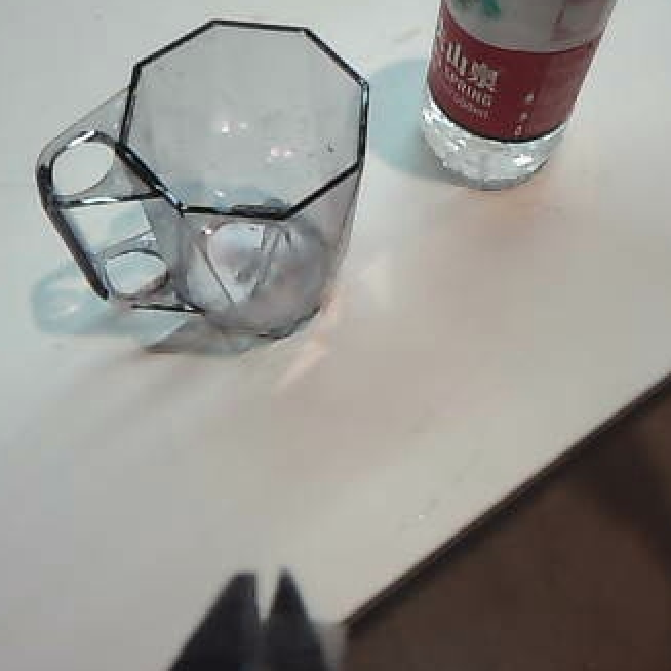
Is the mug right of the gripper or left of it?
left
Project the fingertip-to-mug vector onto the approach axis: how long is it in cm? Roughly is fine. Write numbers in words.
twenty-six centimetres
